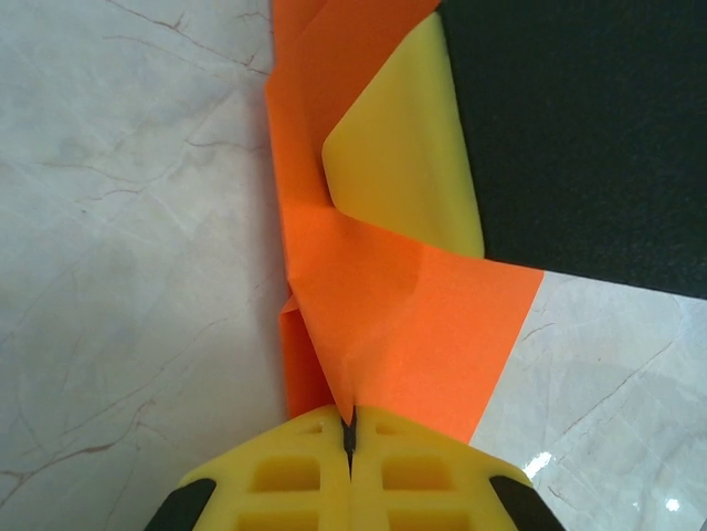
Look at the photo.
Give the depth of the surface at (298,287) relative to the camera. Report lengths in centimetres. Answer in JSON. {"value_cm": 9}
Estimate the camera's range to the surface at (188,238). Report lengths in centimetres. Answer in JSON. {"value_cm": 8}
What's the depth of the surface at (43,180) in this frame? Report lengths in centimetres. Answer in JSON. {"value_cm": 7}
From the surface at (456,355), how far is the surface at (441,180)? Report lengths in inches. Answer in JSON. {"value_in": 3}
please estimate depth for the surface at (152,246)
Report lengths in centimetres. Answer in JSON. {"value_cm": 8}
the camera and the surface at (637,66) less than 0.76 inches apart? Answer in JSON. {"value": false}
